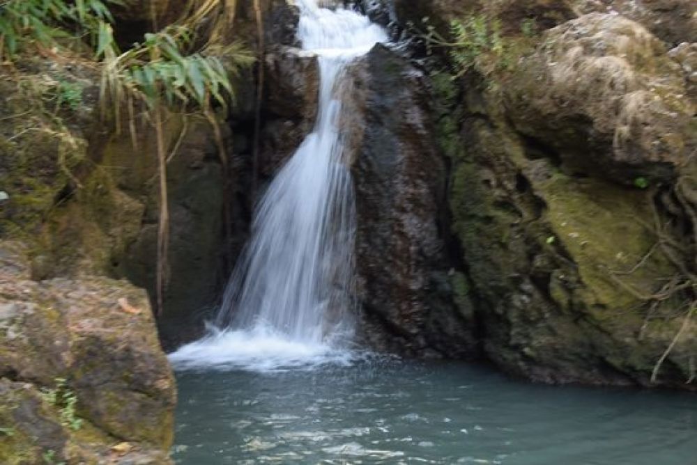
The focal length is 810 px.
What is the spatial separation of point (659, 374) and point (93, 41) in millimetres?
5170

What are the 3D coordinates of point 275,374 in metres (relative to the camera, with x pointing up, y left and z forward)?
(-1.20, 0.62, 6.88)

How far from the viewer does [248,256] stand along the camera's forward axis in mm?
8469

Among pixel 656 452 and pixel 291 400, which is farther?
pixel 291 400

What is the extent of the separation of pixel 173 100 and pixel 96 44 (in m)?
0.93

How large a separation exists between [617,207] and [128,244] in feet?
13.5

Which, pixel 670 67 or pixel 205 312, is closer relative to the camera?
pixel 670 67

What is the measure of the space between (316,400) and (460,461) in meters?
1.49

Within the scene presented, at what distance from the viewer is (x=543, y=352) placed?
6758 mm

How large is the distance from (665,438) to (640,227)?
1.93 metres

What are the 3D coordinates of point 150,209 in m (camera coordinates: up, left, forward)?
(0.21, 1.83, 7.50)

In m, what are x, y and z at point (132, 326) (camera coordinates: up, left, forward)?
(-0.47, 1.08, 4.04)

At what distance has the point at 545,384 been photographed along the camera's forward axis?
6.66 metres

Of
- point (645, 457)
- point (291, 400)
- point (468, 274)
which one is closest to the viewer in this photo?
point (645, 457)

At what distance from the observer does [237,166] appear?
864 cm

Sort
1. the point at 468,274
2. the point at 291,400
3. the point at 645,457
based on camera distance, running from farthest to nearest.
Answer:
1. the point at 468,274
2. the point at 291,400
3. the point at 645,457

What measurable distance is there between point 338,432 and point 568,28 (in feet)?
12.8

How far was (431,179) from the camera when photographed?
8.05 m

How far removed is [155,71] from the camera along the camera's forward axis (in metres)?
5.86

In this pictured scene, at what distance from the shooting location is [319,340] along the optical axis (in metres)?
7.83

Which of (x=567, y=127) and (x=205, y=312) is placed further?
(x=205, y=312)

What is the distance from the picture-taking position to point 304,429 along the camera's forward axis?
558 centimetres

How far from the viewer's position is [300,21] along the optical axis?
9.52 meters
